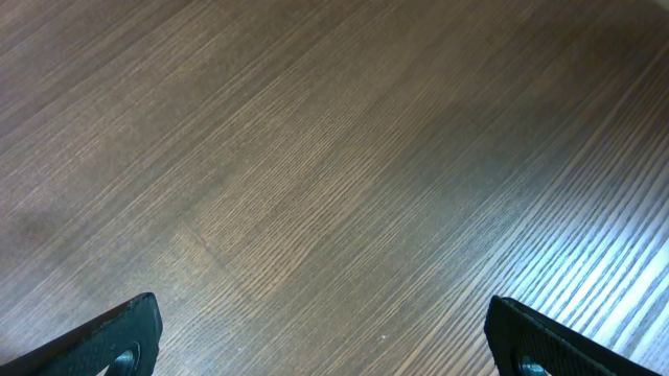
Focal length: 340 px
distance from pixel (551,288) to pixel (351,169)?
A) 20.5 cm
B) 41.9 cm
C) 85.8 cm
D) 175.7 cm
A) 20.5 cm

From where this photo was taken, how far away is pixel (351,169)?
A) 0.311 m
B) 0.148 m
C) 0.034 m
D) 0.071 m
A) 0.311 m

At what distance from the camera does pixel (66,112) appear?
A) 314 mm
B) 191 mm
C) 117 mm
A) 314 mm

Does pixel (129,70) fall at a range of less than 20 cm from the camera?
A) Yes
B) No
B) No

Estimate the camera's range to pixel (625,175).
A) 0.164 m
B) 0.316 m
B) 0.316 m

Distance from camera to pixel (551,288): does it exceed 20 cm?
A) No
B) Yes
B) Yes

